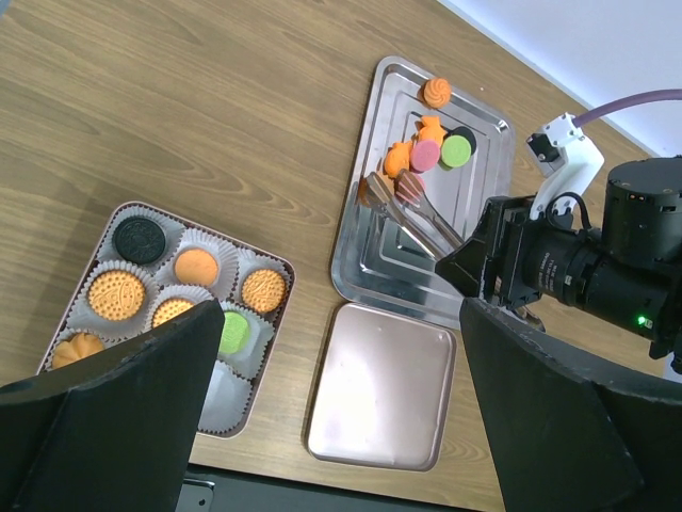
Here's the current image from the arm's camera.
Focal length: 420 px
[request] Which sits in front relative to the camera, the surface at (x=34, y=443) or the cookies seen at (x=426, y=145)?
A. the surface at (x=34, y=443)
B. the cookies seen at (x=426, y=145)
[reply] A
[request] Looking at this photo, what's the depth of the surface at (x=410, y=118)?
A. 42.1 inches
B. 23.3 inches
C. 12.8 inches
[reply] B
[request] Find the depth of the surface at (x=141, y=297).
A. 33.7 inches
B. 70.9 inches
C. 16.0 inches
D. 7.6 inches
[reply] C
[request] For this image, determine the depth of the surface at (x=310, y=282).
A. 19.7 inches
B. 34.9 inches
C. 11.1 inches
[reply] A
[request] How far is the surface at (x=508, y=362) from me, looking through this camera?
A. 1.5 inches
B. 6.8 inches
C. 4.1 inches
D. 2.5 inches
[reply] C
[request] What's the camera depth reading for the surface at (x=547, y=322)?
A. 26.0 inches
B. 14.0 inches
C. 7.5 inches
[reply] A
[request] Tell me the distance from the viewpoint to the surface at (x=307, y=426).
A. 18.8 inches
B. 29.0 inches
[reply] A
